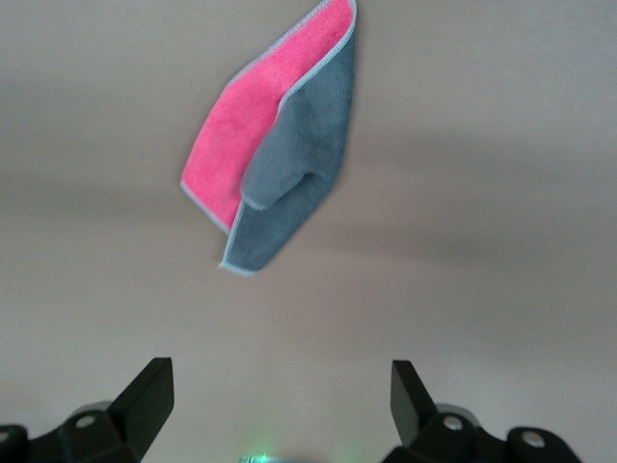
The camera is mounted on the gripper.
> If the hand keeps moving straight where it points, how far until the fingertips are level with the towel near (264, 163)? A rough figure will do. Say it as you would aloud.
eight inches
> What's the left-right and up-down distance between where the gripper is pointing and the towel? A rough figure will do. Say it as you would aloud.
left one inch, up four inches
